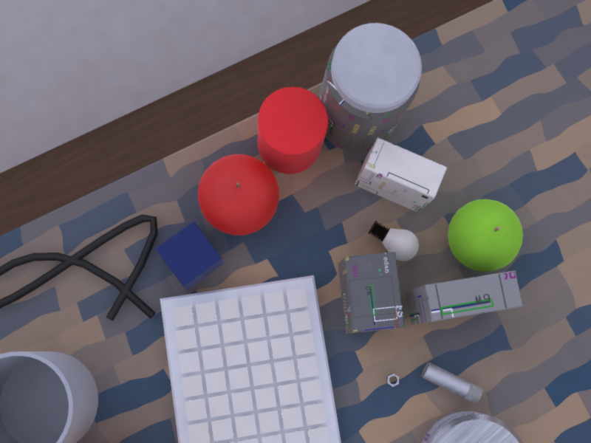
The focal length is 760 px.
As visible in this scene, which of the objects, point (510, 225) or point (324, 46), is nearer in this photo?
point (510, 225)

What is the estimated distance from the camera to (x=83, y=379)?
0.59 m

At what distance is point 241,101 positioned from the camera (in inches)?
60.51

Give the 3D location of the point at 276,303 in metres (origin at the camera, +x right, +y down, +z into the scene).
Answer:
(-0.016, 0.068, 0.632)

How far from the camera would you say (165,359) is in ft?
2.08

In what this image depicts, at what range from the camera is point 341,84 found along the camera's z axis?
55.7 centimetres

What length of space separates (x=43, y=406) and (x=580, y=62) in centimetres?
56.1

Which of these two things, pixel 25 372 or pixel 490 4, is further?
pixel 490 4

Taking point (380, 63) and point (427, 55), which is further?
point (427, 55)

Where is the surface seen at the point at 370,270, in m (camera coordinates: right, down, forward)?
(0.060, 0.039, 0.606)

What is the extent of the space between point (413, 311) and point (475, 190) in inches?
4.95

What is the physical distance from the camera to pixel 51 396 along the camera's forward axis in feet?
2.04

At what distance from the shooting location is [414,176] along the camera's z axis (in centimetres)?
60.8

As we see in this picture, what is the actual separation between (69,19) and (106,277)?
0.57m

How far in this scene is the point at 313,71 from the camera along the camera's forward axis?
155.6 centimetres

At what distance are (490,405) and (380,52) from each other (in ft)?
1.02

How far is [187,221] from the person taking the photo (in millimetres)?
656
